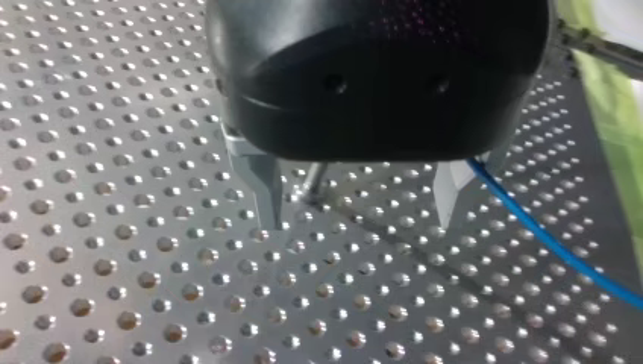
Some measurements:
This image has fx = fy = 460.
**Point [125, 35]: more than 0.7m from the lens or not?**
No

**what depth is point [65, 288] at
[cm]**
About 19.8cm.

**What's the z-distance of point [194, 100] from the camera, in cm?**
Its depth is about 28.5cm.

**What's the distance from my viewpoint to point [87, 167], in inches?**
9.3in or so.

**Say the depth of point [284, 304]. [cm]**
Its depth is about 22.2cm.

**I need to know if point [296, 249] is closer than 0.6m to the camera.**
Yes

